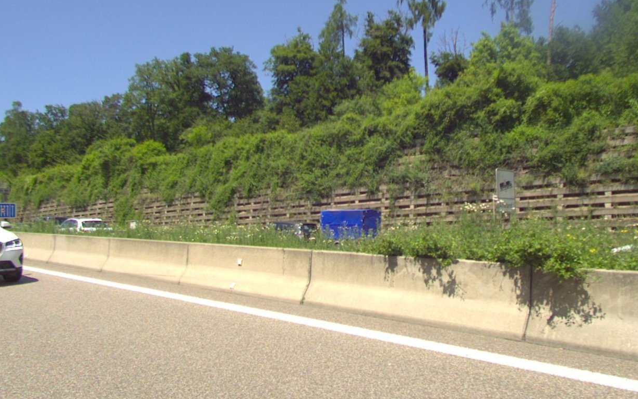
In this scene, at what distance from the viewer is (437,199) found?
32.8m

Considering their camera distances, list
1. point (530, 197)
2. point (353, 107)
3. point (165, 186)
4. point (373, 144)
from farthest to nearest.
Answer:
point (353, 107)
point (165, 186)
point (373, 144)
point (530, 197)

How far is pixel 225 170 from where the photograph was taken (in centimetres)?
4970

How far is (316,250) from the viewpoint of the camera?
9.61 m

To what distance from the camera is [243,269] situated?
925 cm

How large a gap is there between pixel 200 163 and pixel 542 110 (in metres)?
34.1

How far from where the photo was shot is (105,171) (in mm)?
67289

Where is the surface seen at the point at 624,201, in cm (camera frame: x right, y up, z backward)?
(1527, -12, -2533)

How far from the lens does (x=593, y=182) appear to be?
26832mm

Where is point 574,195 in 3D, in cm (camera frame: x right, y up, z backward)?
(1370, 22, -2732)

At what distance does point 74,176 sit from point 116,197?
15.8 m

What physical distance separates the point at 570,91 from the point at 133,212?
48.3 meters

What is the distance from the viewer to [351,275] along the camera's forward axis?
7.47 metres

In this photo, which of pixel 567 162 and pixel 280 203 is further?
pixel 280 203

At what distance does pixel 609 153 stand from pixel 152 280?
2441 cm

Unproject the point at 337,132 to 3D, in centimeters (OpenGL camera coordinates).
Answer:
(142, 489, -3915)

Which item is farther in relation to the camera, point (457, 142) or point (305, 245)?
point (457, 142)

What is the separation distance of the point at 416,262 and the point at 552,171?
2460 centimetres

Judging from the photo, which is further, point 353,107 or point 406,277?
point 353,107

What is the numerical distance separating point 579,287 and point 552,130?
26344mm

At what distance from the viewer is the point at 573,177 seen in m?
27.0

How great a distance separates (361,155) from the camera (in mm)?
38345

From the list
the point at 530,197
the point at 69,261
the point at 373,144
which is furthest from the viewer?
the point at 373,144
